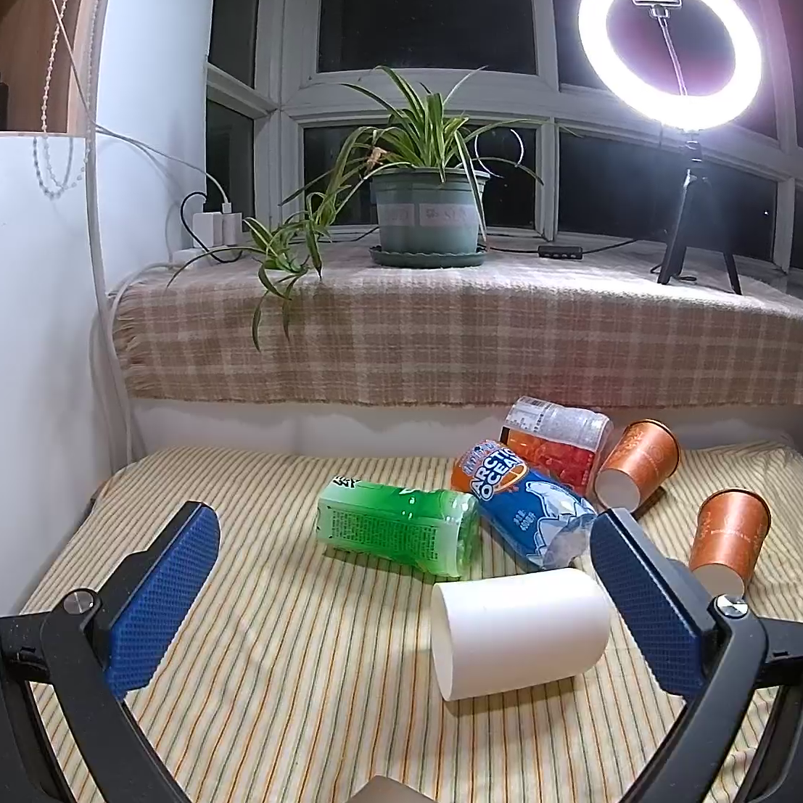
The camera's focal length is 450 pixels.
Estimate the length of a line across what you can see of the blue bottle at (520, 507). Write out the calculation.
Physical size: about 5.9 cm
Endpoints: (501, 537), (542, 474)
Apparent size = sqrt((542 - 501)^2 + (537 - 474)^2) = 75 px
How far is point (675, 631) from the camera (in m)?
0.062
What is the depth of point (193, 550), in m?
0.091
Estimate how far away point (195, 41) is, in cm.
52.9
